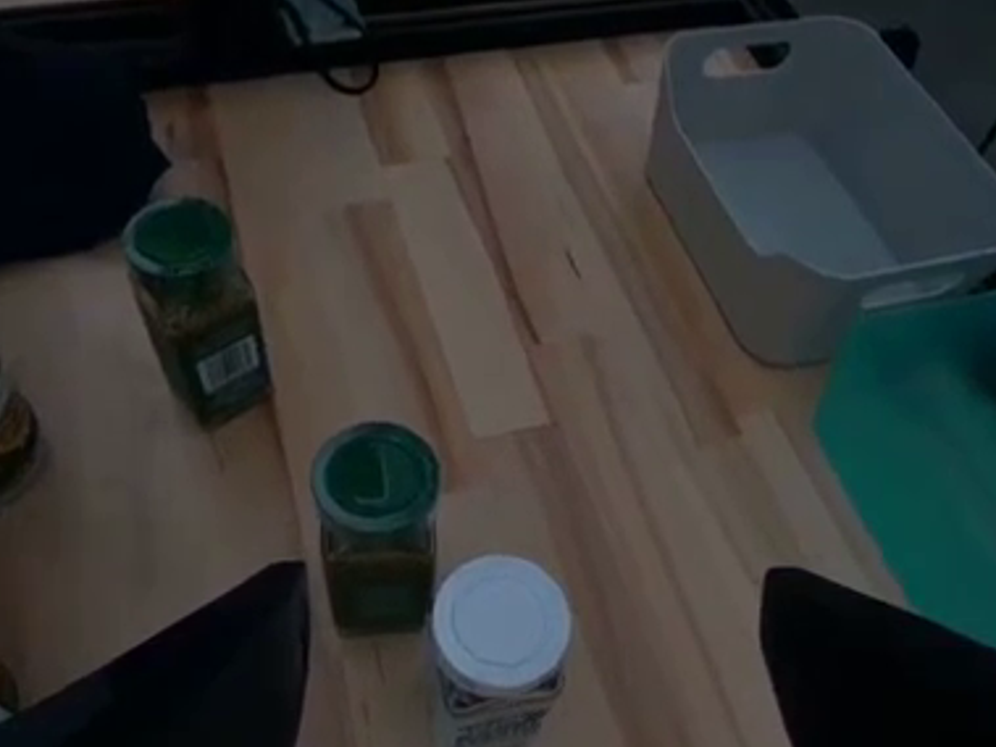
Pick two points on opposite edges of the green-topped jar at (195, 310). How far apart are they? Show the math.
True span ≈ 4.5 cm
Endpoints: (148, 326), (251, 293)
Span in pixels = sqrt((251 - 148)^2 + (326 - 293)^2) = 108 px
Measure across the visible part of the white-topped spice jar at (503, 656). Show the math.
True span ≈ 4.1 cm
Endpoints: (433, 660), (562, 654)
Span in pixels = sqrt((562 - 433)^2 + (660 - 654)^2) = 129 px
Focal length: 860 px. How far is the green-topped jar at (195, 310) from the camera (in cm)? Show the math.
Distance from the camera = focal length * true span / span in pixels = 860 * 4.5 / 108 = 35.8 cm
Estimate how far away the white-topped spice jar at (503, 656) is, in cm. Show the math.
Distance from the camera = focal length * true span / span in pixels = 860 * 4.1 / 129 = 27.3 cm
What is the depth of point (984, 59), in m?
2.14
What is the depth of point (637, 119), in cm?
57.9
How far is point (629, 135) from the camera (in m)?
0.57
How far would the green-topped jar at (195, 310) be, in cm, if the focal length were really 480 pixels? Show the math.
Distance from the camera = focal length * true span / span in pixels = 480 * 4.5 / 108 = 20.0 cm
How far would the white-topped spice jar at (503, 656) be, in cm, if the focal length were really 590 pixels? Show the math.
Distance from the camera = focal length * true span / span in pixels = 590 * 4.1 / 129 = 18.8 cm
